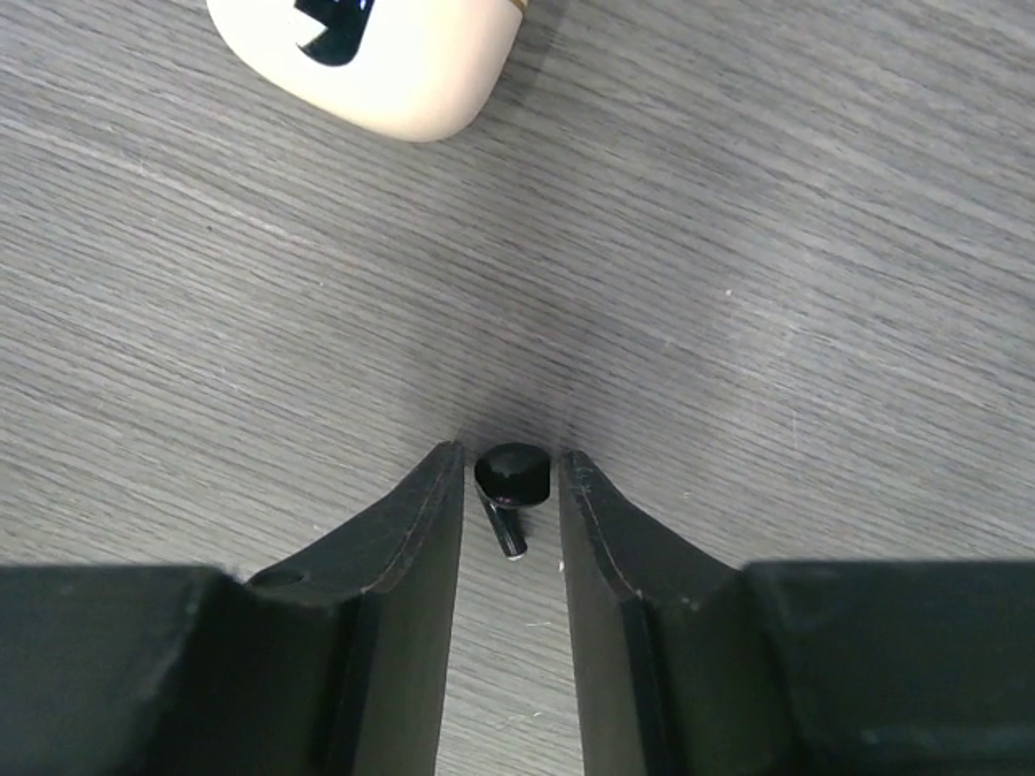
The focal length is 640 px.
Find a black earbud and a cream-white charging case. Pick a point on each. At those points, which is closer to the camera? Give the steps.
Black earbud: at (511, 472), depth ≈ 14.8 cm
Cream-white charging case: at (408, 68), depth ≈ 10.5 cm
Compare the depths: 10.5 < 14.8
Closer to the camera: cream-white charging case
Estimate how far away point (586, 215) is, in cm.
13.2
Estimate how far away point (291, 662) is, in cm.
4.9
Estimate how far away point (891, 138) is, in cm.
12.3
